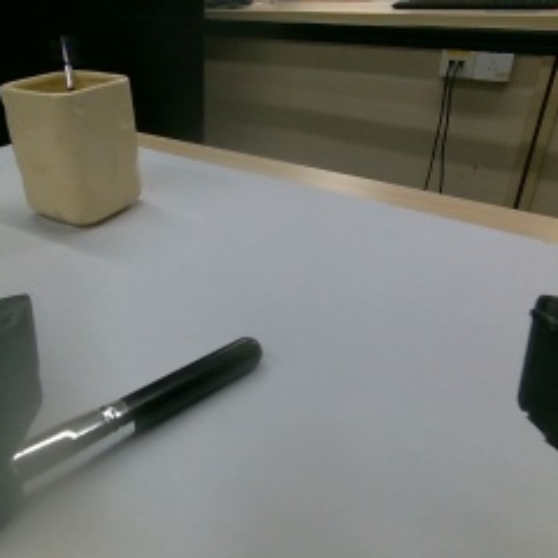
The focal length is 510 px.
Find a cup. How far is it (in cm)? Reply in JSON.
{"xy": [73, 145], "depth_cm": 38.0}
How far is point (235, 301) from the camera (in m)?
0.320
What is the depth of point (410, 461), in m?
0.213
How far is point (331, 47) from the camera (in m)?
1.439
